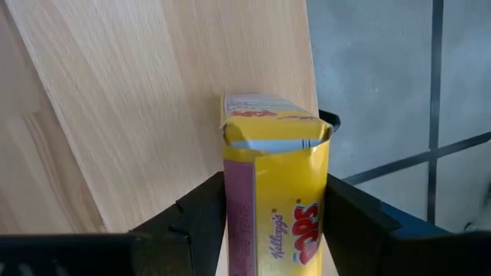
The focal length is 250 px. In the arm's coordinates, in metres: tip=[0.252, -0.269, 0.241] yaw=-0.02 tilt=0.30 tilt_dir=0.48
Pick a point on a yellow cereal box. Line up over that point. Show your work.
Yellow cereal box: pixel (277, 200)
Where the gripper would land: (274, 180)
Error right in the picture ≈ -0.008 m
Error up in the picture ≈ 0.004 m
Picture right, in the arm's axes = (cos(yaw), sin(yaw)) = (cos(-0.02), sin(-0.02)) = (1.000, -0.020)
Picture up, in the arm's axes = (-sin(yaw), cos(yaw)) = (0.020, 1.000)
Move = error right · picture right + error up · picture up = -0.008 · (1.000, -0.020) + 0.004 · (0.020, 1.000) = (-0.008, 0.004) m
New position = tip + move = (0.252, -0.269) + (-0.008, 0.004) = (0.244, -0.265) m
Length of the move = √((-0.008)² + 0.004²) = 0.009 m
Lined up to begin with (within 0.02 m)? 0.009 < 0.02, so yes
